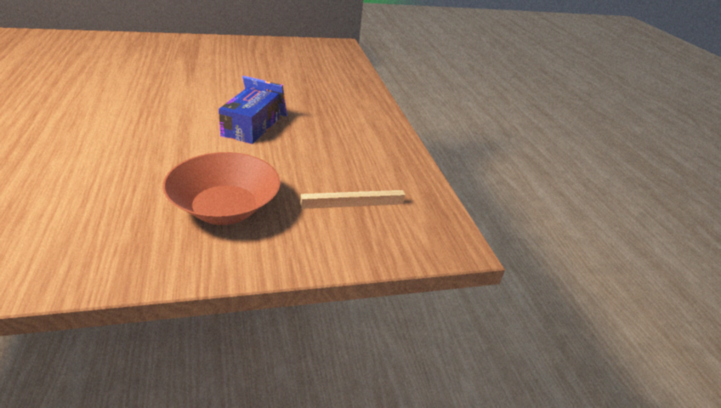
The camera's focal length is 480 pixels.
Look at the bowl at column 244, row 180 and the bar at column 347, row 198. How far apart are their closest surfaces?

4 cm

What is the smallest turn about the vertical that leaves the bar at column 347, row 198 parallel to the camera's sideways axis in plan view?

12 degrees

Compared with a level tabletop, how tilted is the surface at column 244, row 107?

0 degrees

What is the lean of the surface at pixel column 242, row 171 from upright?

40 degrees

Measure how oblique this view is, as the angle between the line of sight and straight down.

54 degrees

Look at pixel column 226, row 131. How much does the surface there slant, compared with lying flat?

90 degrees

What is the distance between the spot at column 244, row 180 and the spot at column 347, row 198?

15 cm

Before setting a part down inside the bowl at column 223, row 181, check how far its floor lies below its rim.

4 cm

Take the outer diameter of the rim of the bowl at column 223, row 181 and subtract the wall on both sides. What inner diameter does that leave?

14 cm

